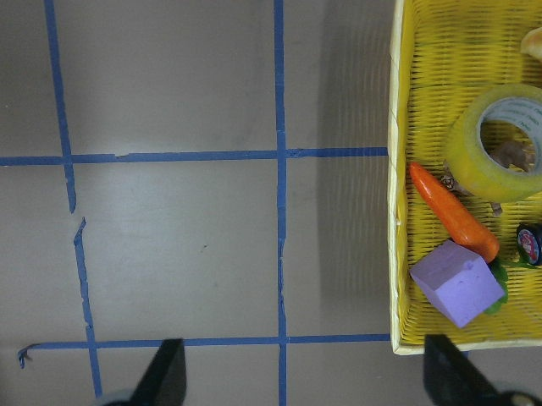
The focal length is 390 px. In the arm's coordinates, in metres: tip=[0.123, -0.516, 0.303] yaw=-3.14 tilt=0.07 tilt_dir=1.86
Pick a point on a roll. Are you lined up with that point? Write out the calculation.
Roll: pixel (514, 105)
Where the gripper would land: (279, 210)
Gap right in the image ≈ 0.235 m
Gap up in the image ≈ 0.110 m
Image right, in the arm's axes = (cos(yaw), sin(yaw)) = (cos(-3.14), sin(-3.14)) = (-1.000, -0.002)
Image up, in the arm's axes = (-sin(yaw), cos(yaw)) = (0.002, -1.000)
Move = gap right * image right + gap up * image up = 0.235 * (-1.000, -0.002) + 0.110 * (0.002, -1.000) = (-0.235, -0.110) m
Goal = tip + move = (0.123, -0.516) + (-0.235, -0.110) = (-0.112, -0.626) m
Distance to move = sqrt((-0.235)^2 + (-0.110)^2) = 0.259 m
Lined up (within 0.02 m)? 0.259 >= 0.02, so no
